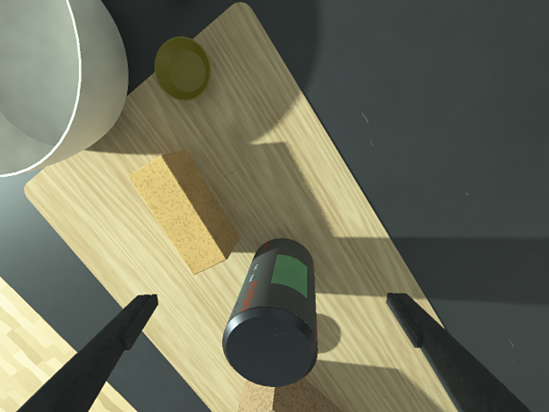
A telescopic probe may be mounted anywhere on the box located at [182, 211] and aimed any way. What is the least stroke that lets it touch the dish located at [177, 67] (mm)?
45
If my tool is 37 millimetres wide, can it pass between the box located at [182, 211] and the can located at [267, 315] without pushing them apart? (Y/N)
N.
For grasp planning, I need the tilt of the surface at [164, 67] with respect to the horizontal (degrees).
48
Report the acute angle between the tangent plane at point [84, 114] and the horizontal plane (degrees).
87
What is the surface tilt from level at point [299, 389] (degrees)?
90
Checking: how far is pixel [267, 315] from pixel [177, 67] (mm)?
226
